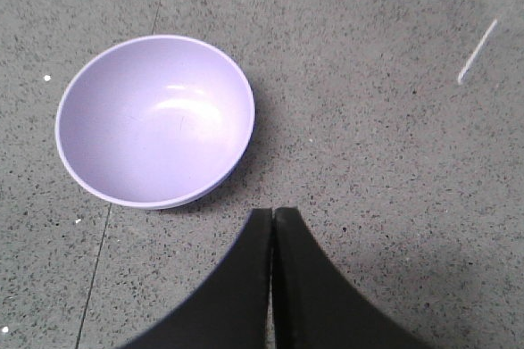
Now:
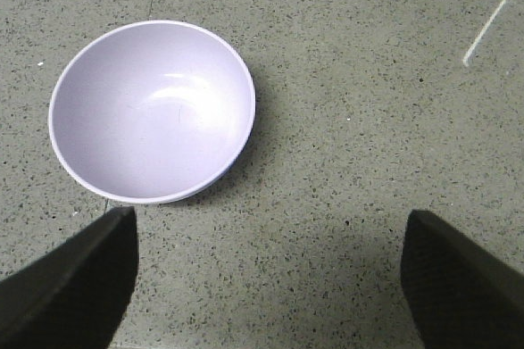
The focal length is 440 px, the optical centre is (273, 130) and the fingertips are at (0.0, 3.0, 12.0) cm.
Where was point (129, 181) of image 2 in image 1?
[133, 187]
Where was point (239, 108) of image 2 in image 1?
[239, 119]
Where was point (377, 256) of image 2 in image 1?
[374, 262]
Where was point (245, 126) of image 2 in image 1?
[244, 135]
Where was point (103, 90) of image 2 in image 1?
[108, 102]
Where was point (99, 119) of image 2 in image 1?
[104, 129]
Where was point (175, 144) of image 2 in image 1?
[177, 152]
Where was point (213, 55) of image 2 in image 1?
[215, 69]
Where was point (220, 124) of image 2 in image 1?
[220, 134]
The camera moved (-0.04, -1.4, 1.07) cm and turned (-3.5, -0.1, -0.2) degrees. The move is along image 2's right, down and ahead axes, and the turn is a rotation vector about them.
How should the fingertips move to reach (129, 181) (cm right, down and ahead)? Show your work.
In image 1: (133, 187)
Lens distortion: small
Corrected for the turn = (133, 187) rotated by (3.5, 0.1, 0.2) degrees = (135, 159)
Disparity in y = 159 - 181 = -22 px
Pixels from centre = 159 - 130 = 29 px
Depth = (focal length * move down - pixels from centre * move ahead) / disparity = (440 * (-1.4) - 29 * 1.07) / (-22) = (-616 - 31.03) / (-22) = -647.03 / (-22) = 29.4 cm
Right of the camera = (x - centre x) * depth / focal length = (129 - 273) * 29.4 / 440 = -9.6 cm
Down from the camera = (y - centre y) * depth / focal length = (181 - 130) * 29.4 / 440 = 3.4 cm
From the fingertips = (right, down, depth) - fingertips = (-9.6, 3.4, 29.4) - (0.0, 3.0, 12.0) = (-9.6, 0.4, 17.4) cm
Is that point where the fingertips would close? no
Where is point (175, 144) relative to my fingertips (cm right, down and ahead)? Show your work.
In image 1: (177, 152)
Lens distortion: small
Corrected for the turn = (177, 152) rotated by (3.5, 0.1, 0.2) degrees = (178, 125)
Disparity in y = 125 - 144 = -19 px
Pixels from centre = 125 - 130 = -5 px
Depth = (focal length * move down - pixels from centre * move ahead) / disparity = (440 * (-1.4) - (-5) * 1.07) / (-19) = (-616 - (-5.35)) / (-19) = -610.65 / (-19) = 32.1 cm
Right of the camera = (x - centre x) * depth / focal length = (175 - 273) * 32.1 / 440 = -7.1 cm
Down from the camera = (y - centre y) * depth / focal length = (144 - 130) * 32.1 / 440 = 1.0 cm
From the fingertips = (right, down, depth) - fingertips = (-7.1, 1.0, 32.1) - (0.0, 3.0, 12.0) = (-7.1, -2.0, 20.1) cm
Is that point where the fingertips would close? no
